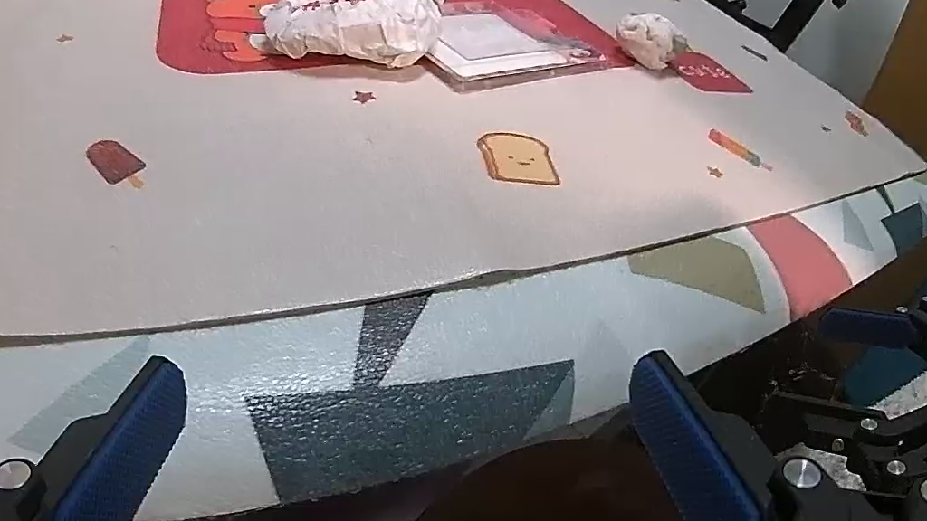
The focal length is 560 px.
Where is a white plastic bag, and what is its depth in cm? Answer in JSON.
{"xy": [359, 12], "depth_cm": 31.9}
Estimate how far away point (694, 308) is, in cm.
23.0
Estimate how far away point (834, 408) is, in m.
0.150
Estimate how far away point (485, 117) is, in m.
0.316
